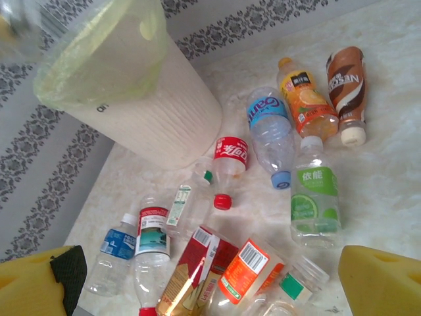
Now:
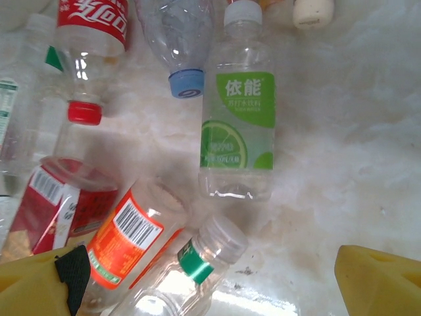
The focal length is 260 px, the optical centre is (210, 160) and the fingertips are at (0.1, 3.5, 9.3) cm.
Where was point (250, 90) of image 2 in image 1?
[316, 176]
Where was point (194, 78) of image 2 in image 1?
[285, 175]
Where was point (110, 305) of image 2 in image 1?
out of view
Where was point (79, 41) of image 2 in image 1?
[224, 165]
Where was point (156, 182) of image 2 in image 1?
[264, 237]
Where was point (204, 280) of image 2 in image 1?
[298, 297]
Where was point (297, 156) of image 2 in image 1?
[360, 220]
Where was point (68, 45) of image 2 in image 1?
[218, 167]
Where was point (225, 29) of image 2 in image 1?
[301, 150]
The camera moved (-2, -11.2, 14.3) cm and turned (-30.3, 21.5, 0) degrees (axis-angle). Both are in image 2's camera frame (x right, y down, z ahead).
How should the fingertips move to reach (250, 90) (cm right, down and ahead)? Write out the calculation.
Same point in image 1: (316, 176)
Lens distortion: small
Without the rotation = (316, 176) rotated by (30.3, -21.5, 0) degrees = (217, 32)
Shift in y = 32 − 90 = -58 px
Pixels from centre = 32 − 160 = -128 px
Depth = (focal length × move down − pixels from centre × move ahead) ÷ shift = (260 × (-11.2) − (-128) × 14.3) ÷ (-58) = (-2912 − (-1830.4)) ÷ (-58) = -1081.6 ÷ (-58) = 18.6 cm
Right of the camera = (x − centre x) × depth ÷ focal length = (250 − 210) × 18.6 ÷ 260 = 2.9 cm
Down from the camera = (y − centre y) × depth ÷ focal length = (90 − 160) × 18.6 ÷ 260 = -5.0 cm
Offset = (right, down, depth) − fingertips = (2.9, -5.0, 18.6) − (0.1, 3.5, 9.3) = (2.8, -8.5, 9.3) cm
Between the fingers? no
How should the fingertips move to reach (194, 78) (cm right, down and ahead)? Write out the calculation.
Same point in image 1: (285, 175)
Lens distortion: small
Without the rotation = (285, 175) rotated by (30.3, -21.5, 0) degrees = (186, 28)
Shift in y = 28 − 78 = -50 px
Pixels from centre = 28 − 160 = -132 px
Depth = (focal length × move down − pixels from centre × move ahead) ÷ shift = (260 × (-11.2) − (-132) × 14.3) ÷ (-50) = (-2912 − (-1887.6)) ÷ (-50) = -1024.4 ÷ (-50) = 20.5 cm
Right of the camera = (x − centre x) × depth ÷ focal length = (194 − 210) × 20.5 ÷ 260 = -1.3 cm
Down from the camera = (y − centre y) × depth ÷ focal length = (78 − 160) × 20.5 ÷ 260 = -6.5 cm
Offset = (right, down, depth) − fingertips = (-1.3, -6.5, 20.5) − (0.1, 3.5, 9.3) = (-1.4, -10.0, 11.2) cm
Between the fingers? no
